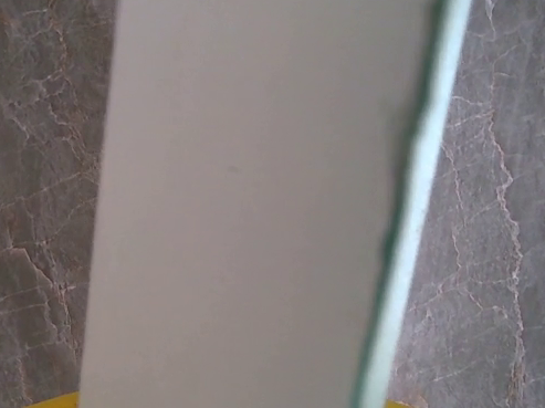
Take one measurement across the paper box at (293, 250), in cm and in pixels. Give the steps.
Real size ~ 4.4 cm
Endpoints: (96, 231), (413, 262)
Apparent size = sqrt((413 - 96)**2 + (262 - 231)**2) = 319 px
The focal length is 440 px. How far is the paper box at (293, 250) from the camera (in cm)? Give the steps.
Distance from the camera = focal length * real size / apparent size = 440 * 4.4 / 319 = 6.1 cm
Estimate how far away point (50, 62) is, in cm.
14.6
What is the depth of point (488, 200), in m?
0.161
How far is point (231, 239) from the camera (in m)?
0.059
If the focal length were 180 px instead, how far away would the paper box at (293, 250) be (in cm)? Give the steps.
Distance from the camera = focal length * real size / apparent size = 180 * 4.4 / 319 = 2.5 cm
